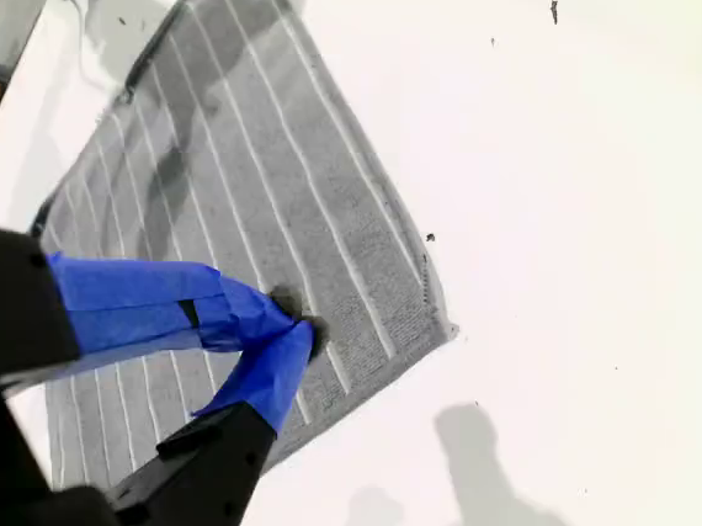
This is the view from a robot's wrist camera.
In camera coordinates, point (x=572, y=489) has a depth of 0.14 meters.
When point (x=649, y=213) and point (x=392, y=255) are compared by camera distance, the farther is point (x=392, y=255).
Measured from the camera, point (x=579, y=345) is 0.15 meters away.
